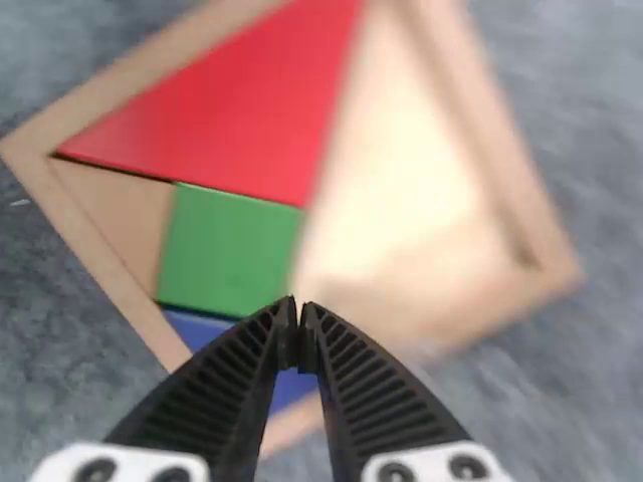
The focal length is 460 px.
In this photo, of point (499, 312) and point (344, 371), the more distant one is point (499, 312).
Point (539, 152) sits 140 mm from the camera.
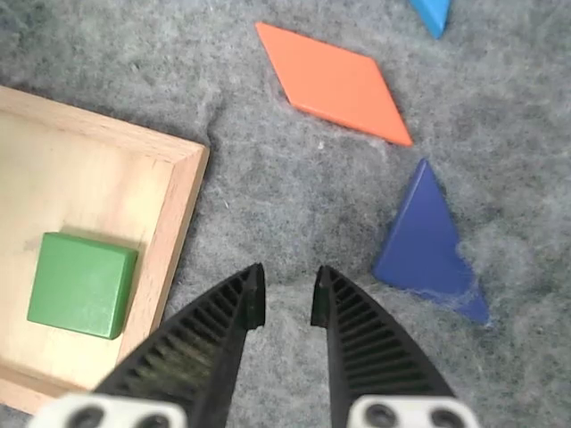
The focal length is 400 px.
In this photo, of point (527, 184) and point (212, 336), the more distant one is point (527, 184).
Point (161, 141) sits 157 mm from the camera.
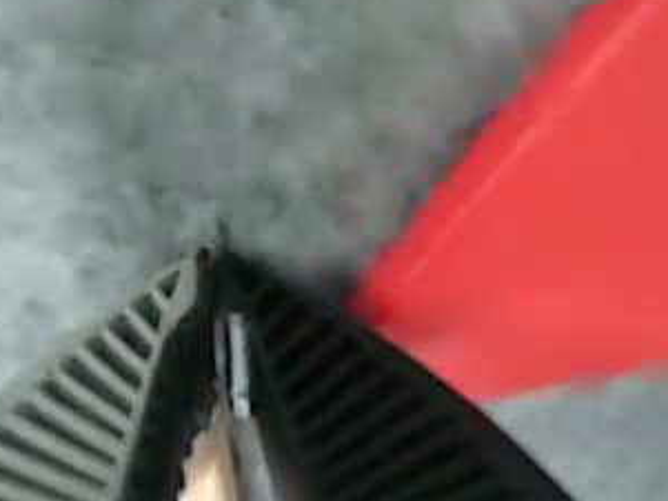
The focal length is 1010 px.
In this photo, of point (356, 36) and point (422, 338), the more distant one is point (422, 338).
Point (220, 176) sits 115 mm from the camera.
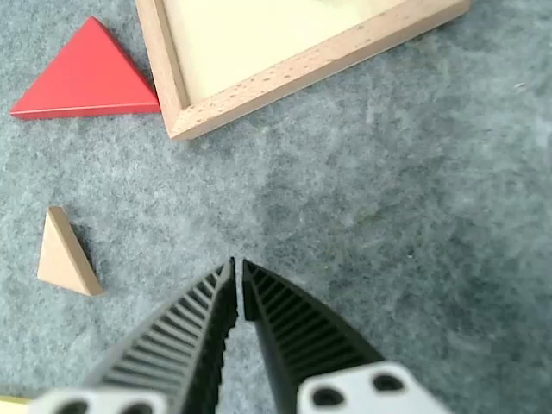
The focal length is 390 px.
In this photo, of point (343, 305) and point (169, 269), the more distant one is point (169, 269).
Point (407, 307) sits 143 mm from the camera.
